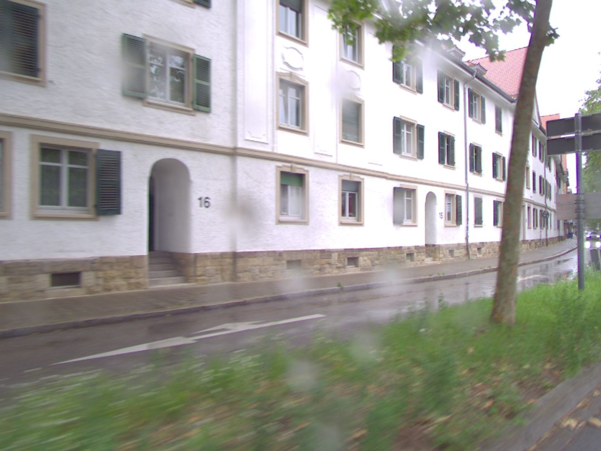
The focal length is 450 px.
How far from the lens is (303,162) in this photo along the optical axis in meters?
15.3

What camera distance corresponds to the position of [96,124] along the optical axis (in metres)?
10.8

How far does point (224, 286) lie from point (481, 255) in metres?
18.7

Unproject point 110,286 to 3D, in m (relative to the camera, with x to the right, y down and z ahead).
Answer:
(-4.63, 1.45, 10.90)

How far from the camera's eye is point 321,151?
15.9 meters

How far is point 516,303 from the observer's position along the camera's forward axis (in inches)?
312

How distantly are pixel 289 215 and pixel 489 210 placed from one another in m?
17.1

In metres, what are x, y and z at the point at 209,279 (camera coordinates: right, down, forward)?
(-2.59, 1.46, 12.79)

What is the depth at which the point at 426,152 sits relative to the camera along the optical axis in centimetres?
2145

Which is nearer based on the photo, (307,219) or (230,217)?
(230,217)

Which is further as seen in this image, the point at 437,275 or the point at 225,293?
the point at 437,275

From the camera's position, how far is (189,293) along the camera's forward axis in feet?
35.8

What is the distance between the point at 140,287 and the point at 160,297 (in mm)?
1501

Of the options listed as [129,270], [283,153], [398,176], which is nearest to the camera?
[129,270]

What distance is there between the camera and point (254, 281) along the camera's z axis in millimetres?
13362

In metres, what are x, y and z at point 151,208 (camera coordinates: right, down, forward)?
(-4.71, -0.53, 14.12)

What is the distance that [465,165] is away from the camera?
81.7 ft

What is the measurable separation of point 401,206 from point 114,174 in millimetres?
12446

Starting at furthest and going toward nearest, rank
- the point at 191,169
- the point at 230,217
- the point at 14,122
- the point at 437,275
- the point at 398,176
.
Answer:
the point at 398,176
the point at 437,275
the point at 230,217
the point at 191,169
the point at 14,122

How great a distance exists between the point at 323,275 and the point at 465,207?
1290 cm

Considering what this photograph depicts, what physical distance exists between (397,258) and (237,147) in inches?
370

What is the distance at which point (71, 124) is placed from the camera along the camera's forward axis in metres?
10.3
